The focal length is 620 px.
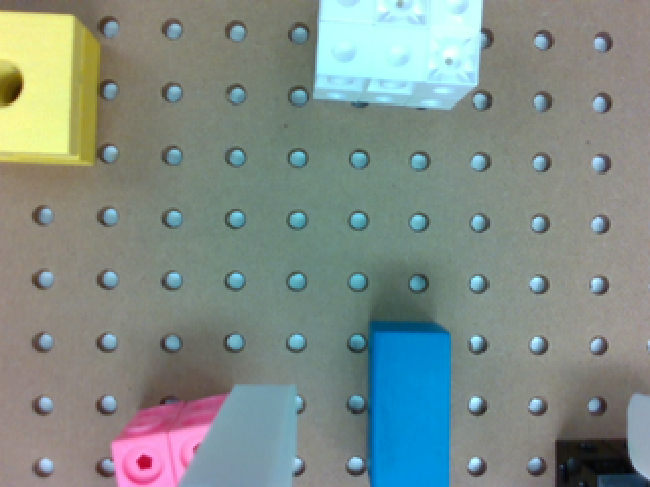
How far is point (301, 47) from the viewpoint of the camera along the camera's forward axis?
25.1 cm

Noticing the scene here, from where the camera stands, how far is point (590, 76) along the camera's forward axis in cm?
25.7

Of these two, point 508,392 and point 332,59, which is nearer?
point 332,59

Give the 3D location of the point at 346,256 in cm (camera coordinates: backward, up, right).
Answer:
(-25.2, -0.6, 0.8)

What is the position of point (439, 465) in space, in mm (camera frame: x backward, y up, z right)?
(-225, -80, 41)

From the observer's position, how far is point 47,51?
0.217 meters

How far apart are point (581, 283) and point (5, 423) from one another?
0.237m

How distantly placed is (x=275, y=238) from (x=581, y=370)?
0.448ft

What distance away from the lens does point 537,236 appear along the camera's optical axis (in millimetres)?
256

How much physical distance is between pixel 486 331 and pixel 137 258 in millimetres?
144

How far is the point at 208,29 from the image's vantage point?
249 mm

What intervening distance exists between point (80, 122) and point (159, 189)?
1.50 inches

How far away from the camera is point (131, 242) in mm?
248

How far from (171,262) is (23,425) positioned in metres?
0.086

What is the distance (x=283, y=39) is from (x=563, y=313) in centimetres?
15.9

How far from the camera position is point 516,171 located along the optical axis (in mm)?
255

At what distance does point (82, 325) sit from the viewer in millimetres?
247

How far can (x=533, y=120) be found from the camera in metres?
0.256

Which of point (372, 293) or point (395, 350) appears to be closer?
point (395, 350)

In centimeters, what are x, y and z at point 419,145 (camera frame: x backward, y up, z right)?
(-25.3, 4.0, 3.8)

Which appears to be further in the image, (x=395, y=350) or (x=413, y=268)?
(x=413, y=268)
